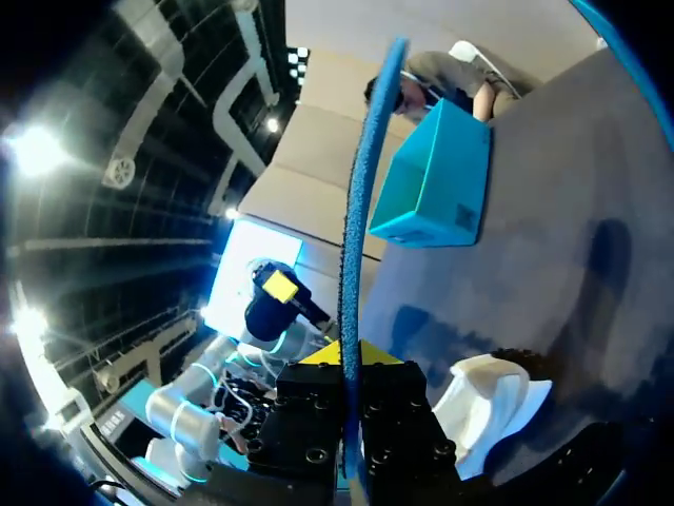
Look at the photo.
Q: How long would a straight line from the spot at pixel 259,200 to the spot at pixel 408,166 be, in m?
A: Roughly 1.62 meters
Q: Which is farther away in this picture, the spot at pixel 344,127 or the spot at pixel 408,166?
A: The spot at pixel 344,127
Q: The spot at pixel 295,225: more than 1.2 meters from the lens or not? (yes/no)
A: Yes
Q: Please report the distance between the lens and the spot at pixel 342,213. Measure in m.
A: Roughly 2.13 meters
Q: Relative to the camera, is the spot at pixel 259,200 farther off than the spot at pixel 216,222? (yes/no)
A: No
